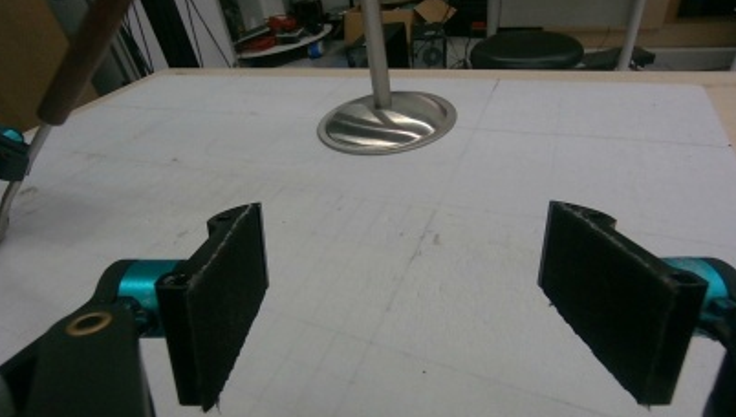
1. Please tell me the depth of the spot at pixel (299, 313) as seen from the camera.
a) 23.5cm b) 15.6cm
a
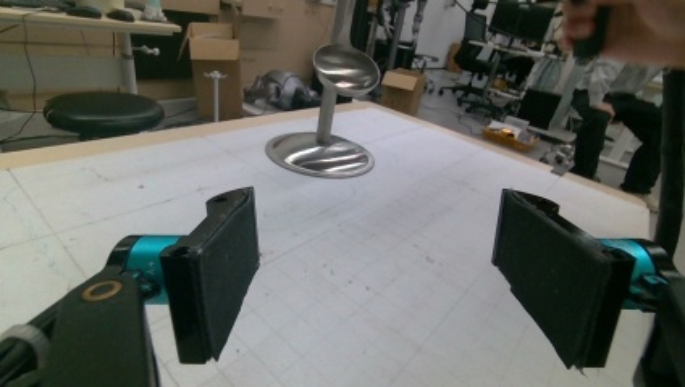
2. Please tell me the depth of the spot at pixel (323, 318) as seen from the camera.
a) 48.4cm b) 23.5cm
b
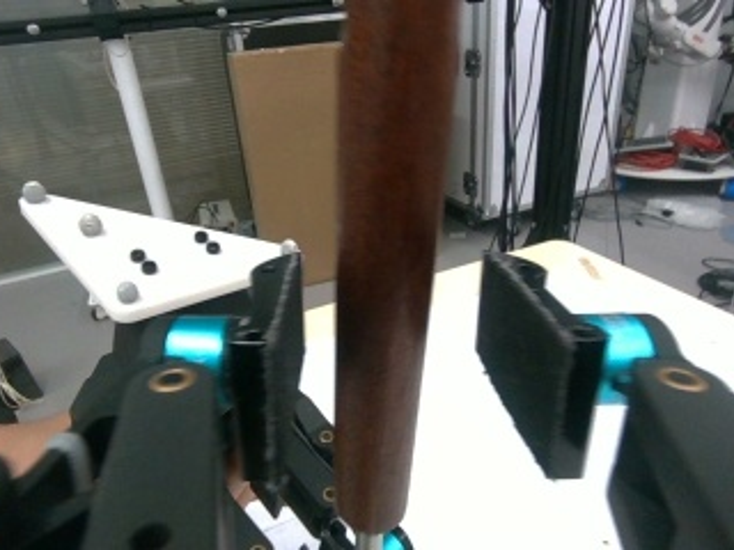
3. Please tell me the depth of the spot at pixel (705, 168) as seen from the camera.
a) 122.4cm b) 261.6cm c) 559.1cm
b
